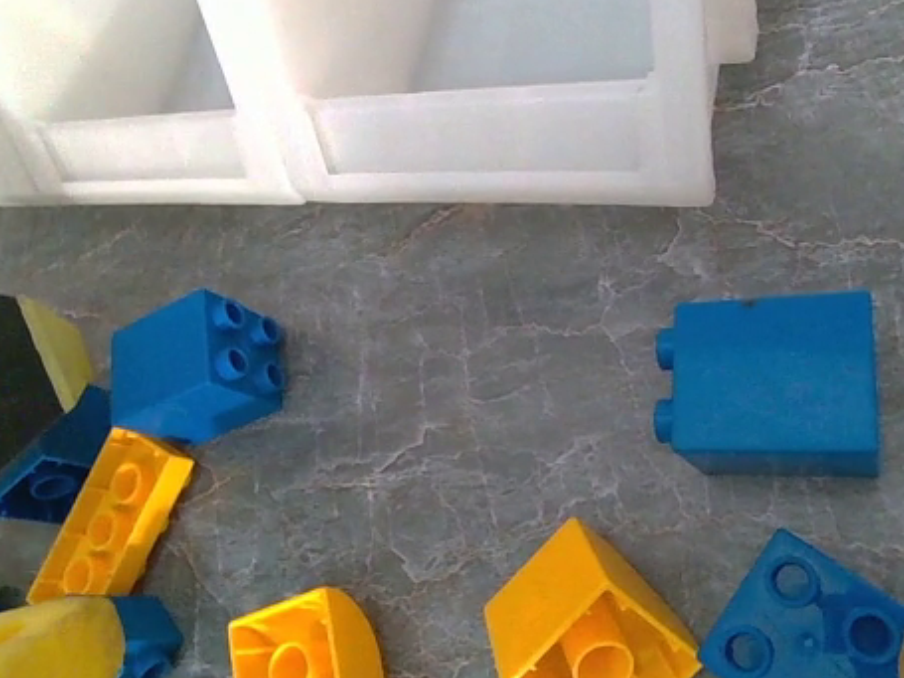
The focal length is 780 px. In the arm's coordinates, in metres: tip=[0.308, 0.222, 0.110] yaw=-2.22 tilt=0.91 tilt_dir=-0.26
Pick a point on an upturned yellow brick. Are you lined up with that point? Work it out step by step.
Upturned yellow brick: pixel (589, 637)
Where the gripper would land if it went straight down: (684, 637)
Offset right in the image ~ -0.017 m
Offset up in the image ~ 0.000 m
Image right, in the arm's axes = (cos(yaw), sin(yaw)) = (cos(-2.22), sin(-2.22)) = (-0.605, -0.797)
Image up, in the arm's axes = (-sin(yaw), cos(yaw)) = (0.797, -0.605)
Move = offset right * image right + offset up * image up = -0.017 * (-0.605, -0.797) + 0.000 * (0.797, -0.605) = (0.010, 0.014) m
Goal = tip + move = (0.308, 0.222) + (0.010, 0.014) = (0.318, 0.236) m
Distance to move = sqrt(0.010**2 + 0.014**2) = 0.017 m
Lined up (within 0.02 m)? 0.017 < 0.02, so yes
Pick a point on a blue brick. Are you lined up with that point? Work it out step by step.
Blue brick: pixel (801, 639)
Where the gripper would land if it went straight down: (684, 637)
Offset right in the image ~ 0.024 m
Offset up in the image ~ 0.000 m
Image right, in the arm's axes = (cos(yaw), sin(yaw)) = (cos(-2.22), sin(-2.22)) = (-0.605, -0.797)
Image up, in the arm's axes = (-sin(yaw), cos(yaw)) = (0.797, -0.605)
Move = offset right * image right + offset up * image up = 0.024 * (-0.605, -0.797) + 0.000 * (0.797, -0.605) = (-0.015, -0.019) m
Goal = tip + move = (0.308, 0.222) + (-0.015, -0.019) = (0.293, 0.203) m
Distance to move = sqrt((-0.015)**2 + (-0.019)**2) = 0.024 m
Lined up (within 0.02 m)? 0.024 >= 0.02, so no
